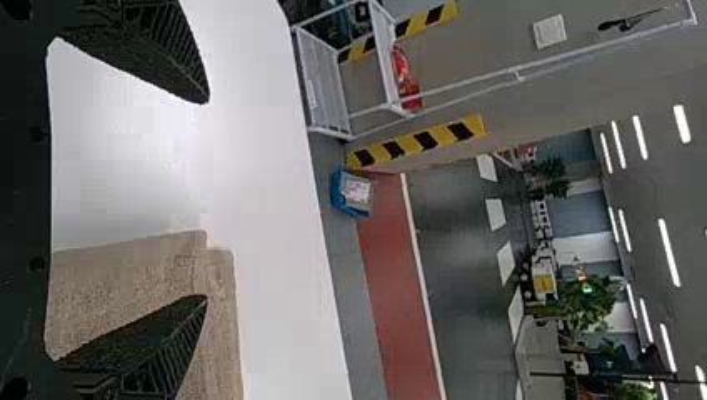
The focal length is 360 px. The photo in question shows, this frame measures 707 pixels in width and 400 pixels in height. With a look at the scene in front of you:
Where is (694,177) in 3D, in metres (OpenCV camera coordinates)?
(4.525, -0.279, 4.750)

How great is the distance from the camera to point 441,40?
6.187 feet

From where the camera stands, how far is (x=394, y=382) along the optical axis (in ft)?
7.15

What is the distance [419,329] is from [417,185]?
124.6cm

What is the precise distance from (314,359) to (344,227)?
5.336 ft

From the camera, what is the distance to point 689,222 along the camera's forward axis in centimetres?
528.1

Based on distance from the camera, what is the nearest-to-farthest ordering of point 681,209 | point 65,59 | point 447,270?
1. point 65,59
2. point 447,270
3. point 681,209

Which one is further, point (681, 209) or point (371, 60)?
point (681, 209)

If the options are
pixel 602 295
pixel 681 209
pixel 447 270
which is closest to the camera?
pixel 447 270

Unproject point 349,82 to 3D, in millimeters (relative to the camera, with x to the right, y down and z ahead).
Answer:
(-26, -688, 2140)

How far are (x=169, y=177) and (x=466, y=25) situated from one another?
1900mm

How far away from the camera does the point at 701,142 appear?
4339mm

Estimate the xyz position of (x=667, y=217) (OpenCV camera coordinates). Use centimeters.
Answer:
(547.6, 33.1, 623.0)

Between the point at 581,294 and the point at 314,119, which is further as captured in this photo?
the point at 581,294

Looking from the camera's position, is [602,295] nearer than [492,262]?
No

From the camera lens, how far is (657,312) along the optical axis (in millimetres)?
8521

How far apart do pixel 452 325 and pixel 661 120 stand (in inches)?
196.95

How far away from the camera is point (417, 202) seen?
3192mm

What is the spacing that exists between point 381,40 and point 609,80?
100.4 cm

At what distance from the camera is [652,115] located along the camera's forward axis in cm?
591.0

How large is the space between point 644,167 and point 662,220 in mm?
1108

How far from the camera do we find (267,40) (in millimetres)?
421

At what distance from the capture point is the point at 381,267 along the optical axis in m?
2.31
